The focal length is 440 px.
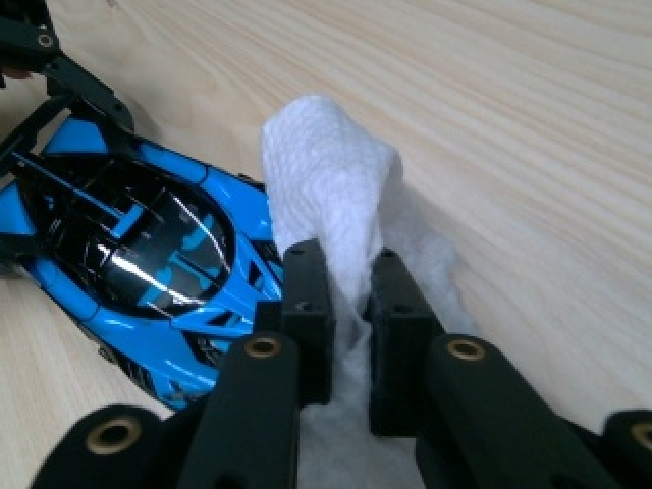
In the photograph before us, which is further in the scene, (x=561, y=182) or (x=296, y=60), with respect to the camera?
(x=296, y=60)

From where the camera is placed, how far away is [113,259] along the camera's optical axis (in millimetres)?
128

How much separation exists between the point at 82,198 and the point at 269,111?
7.9 centimetres

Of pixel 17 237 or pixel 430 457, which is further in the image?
pixel 17 237

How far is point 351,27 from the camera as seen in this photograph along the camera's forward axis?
0.191 metres

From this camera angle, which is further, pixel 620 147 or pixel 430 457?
pixel 620 147

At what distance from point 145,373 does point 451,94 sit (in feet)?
0.438

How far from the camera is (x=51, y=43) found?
161mm

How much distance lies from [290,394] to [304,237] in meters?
0.052

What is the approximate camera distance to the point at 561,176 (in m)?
0.133

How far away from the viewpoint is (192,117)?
188 millimetres

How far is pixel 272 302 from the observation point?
0.089 m

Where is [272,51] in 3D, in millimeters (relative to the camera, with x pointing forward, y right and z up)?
(197, -25, 86)

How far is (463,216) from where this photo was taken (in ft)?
0.439

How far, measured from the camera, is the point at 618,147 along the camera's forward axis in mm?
133

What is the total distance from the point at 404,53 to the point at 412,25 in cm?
1.7

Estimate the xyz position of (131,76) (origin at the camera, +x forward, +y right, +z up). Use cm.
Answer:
(21.7, -9.9, 8.5)

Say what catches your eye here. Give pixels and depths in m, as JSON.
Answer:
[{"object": "white wipe", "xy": [324, 178], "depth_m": 0.101}]
